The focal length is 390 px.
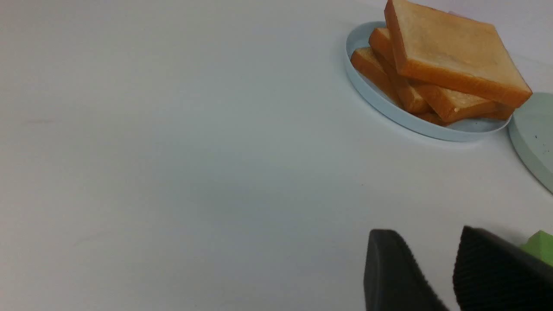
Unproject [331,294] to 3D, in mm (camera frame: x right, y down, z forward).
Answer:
(32, 79, 231)

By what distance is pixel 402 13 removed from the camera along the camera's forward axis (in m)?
0.367

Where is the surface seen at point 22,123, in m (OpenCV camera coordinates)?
(-0.169, -0.024, 0.259)

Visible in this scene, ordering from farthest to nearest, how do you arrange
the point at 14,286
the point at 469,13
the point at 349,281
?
the point at 469,13, the point at 349,281, the point at 14,286

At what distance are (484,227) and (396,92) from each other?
0.139 metres

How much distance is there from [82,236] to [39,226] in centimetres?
2.3

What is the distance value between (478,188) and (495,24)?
320 mm

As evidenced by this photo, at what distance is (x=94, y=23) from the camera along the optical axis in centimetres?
35.2

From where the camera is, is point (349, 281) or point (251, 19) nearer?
point (349, 281)

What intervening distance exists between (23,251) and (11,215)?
2.5 cm

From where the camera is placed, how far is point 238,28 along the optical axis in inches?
15.98

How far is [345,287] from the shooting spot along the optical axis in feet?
0.776

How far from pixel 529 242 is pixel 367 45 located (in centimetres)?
24.6

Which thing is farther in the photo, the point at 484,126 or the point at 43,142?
the point at 484,126

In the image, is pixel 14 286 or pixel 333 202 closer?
pixel 14 286

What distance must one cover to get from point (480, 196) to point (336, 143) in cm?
12.6

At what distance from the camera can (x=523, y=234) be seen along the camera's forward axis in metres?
0.304

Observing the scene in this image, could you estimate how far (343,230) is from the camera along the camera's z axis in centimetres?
26.5

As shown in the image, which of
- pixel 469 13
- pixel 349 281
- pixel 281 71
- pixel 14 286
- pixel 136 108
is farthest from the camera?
pixel 469 13

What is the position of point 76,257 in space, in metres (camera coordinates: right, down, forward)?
(-0.108, 0.052, 0.210)

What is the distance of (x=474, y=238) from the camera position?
108 millimetres

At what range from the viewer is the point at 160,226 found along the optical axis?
9.21 inches

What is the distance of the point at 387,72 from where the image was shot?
37.2 centimetres
